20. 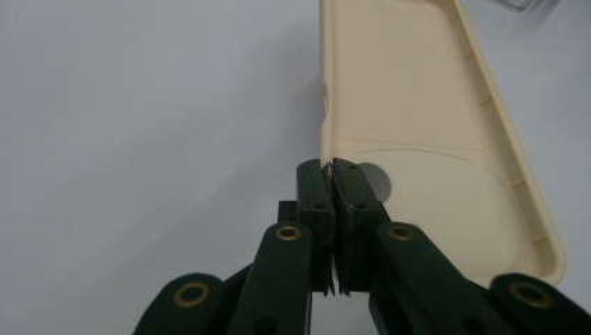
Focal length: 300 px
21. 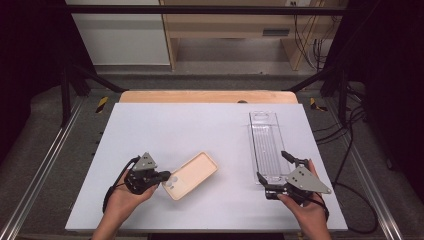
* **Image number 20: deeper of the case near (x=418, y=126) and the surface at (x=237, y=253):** the surface at (x=237, y=253)
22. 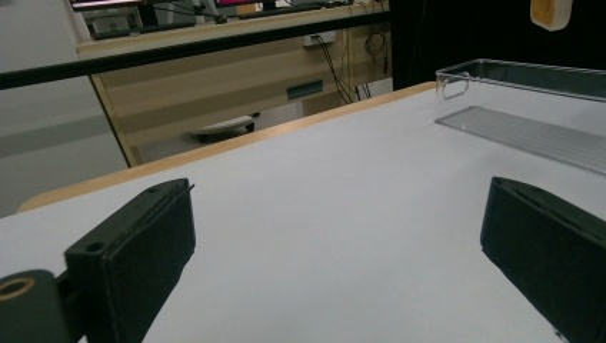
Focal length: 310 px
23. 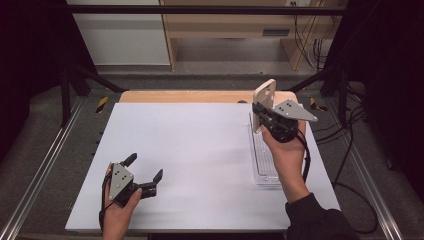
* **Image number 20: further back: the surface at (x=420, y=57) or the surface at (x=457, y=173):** the surface at (x=420, y=57)
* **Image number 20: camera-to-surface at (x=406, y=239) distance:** 6.6 cm
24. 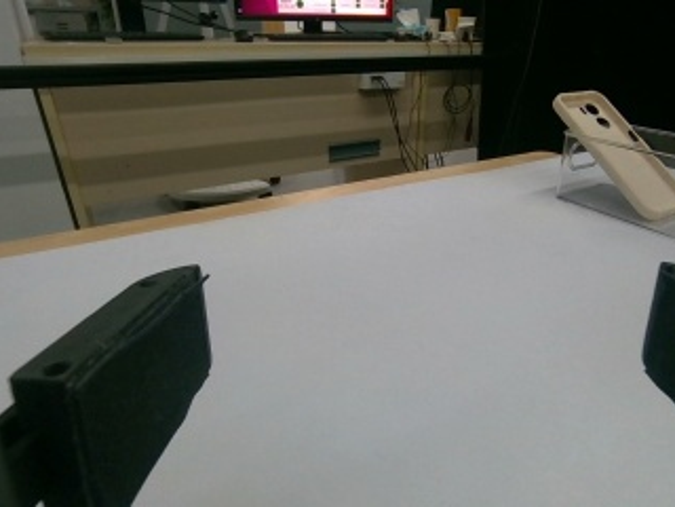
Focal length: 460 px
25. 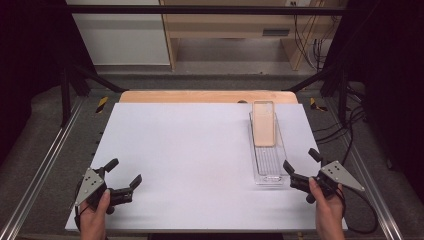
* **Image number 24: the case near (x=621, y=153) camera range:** 42.8 cm
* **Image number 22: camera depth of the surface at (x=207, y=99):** 142.8 cm
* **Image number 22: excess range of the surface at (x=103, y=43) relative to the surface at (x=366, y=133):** 70.0 cm
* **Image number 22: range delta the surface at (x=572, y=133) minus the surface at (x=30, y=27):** -69.9 cm
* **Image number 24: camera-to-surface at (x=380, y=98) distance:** 163.8 cm
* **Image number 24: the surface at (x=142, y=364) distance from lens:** 7.2 cm
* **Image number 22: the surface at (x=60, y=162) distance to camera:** 122.5 cm
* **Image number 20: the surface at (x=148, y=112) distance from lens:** 19.1 cm
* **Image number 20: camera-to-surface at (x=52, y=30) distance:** 22.3 cm
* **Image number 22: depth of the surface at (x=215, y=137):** 211.4 cm
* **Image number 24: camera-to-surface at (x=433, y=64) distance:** 131.3 cm
